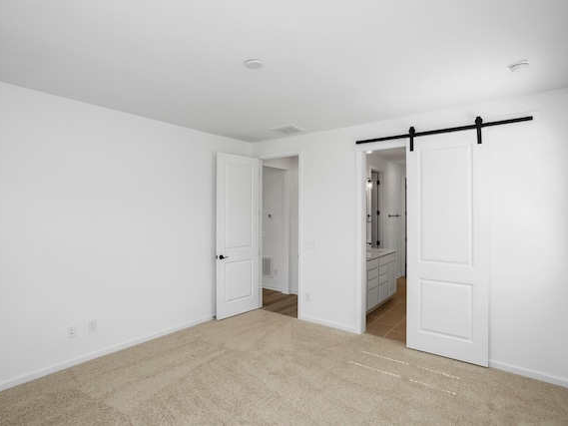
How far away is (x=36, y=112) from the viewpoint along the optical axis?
297cm

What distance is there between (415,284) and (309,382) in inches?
60.5

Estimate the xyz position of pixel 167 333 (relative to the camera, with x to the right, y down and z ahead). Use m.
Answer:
(-1.39, 1.44, 4.01)

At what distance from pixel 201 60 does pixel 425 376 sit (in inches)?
126

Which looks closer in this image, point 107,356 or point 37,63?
point 37,63

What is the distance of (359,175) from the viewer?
4.10 meters

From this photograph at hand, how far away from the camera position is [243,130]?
14.4 feet

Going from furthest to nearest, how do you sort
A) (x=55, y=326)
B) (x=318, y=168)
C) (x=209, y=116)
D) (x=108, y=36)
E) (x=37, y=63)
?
(x=318, y=168) → (x=209, y=116) → (x=55, y=326) → (x=37, y=63) → (x=108, y=36)

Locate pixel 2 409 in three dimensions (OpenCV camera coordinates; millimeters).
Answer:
(-2089, 1460, 2483)

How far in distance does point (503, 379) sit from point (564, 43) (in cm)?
266

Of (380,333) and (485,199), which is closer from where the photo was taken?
(485,199)

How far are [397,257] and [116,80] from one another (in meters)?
6.43

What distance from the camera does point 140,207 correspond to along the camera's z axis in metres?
3.77

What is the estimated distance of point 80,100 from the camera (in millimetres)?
3222

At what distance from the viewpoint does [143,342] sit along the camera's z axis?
375 cm

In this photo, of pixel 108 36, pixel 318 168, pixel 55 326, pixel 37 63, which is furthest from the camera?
pixel 318 168

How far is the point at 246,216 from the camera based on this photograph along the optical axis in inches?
193

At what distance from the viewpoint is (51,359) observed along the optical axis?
120 inches

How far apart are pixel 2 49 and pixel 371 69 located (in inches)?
101

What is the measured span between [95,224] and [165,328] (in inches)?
58.7

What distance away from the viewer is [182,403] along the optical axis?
8.40 feet

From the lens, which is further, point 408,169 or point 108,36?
point 408,169

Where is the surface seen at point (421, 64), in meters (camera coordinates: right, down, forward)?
(1.00, -1.08, 2.45)
